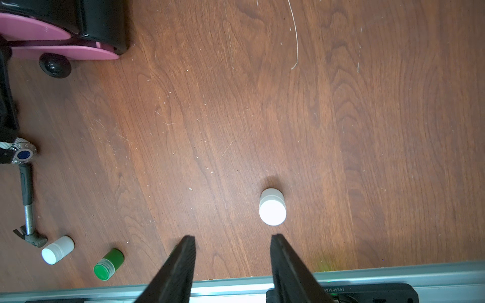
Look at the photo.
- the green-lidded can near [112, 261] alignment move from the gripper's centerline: left 22 cm; down 21 cm
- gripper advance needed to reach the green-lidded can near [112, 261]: 12 cm
